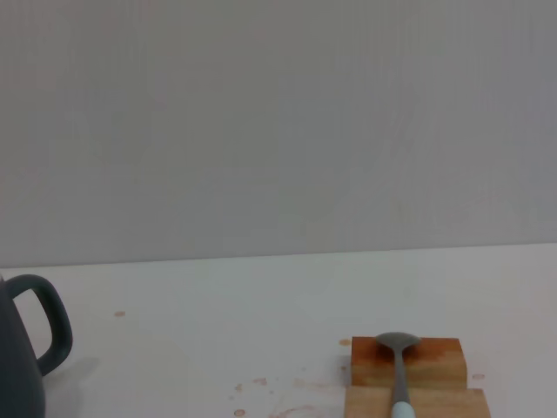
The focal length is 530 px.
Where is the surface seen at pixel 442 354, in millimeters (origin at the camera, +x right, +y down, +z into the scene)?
(84, 76, 281)

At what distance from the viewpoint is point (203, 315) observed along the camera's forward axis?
38.9 centimetres

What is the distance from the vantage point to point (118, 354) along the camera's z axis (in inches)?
13.50

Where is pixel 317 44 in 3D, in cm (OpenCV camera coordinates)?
(2.7, -13.4, 42.9)

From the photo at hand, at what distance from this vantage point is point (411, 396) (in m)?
0.25

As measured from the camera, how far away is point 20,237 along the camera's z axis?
0.52 metres

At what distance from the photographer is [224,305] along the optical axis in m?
0.40

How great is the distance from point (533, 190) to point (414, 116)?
0.12 m

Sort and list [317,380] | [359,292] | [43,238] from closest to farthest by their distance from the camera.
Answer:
[317,380], [359,292], [43,238]

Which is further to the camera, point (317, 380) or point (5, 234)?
point (5, 234)

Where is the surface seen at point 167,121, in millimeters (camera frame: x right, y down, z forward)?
(-102, -78, 461)

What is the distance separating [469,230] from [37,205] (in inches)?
15.83

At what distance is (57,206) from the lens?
0.50 m

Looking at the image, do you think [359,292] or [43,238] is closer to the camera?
[359,292]

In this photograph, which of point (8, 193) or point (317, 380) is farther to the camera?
point (8, 193)

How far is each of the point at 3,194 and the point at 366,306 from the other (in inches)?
14.03

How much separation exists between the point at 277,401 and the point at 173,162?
0.851 feet

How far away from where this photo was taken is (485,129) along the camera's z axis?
0.45 metres

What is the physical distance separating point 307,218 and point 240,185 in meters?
0.07

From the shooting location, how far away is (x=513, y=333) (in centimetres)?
33.4

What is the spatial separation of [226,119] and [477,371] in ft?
0.92

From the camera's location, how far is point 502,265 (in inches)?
17.32

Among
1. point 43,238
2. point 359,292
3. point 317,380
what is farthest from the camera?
point 43,238
